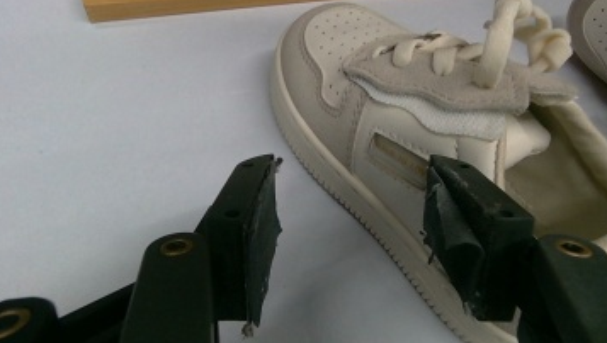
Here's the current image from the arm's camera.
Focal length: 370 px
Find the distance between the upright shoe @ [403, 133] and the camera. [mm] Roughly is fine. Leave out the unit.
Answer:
114
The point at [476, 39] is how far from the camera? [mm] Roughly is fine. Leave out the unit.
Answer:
232
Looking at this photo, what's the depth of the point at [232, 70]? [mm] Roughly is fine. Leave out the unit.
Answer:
181
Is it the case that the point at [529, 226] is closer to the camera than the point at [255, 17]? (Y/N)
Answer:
Y.
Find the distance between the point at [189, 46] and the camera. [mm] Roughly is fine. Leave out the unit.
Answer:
184
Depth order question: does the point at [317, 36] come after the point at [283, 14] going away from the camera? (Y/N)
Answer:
N.
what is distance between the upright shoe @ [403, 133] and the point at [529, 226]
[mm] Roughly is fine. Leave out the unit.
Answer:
55
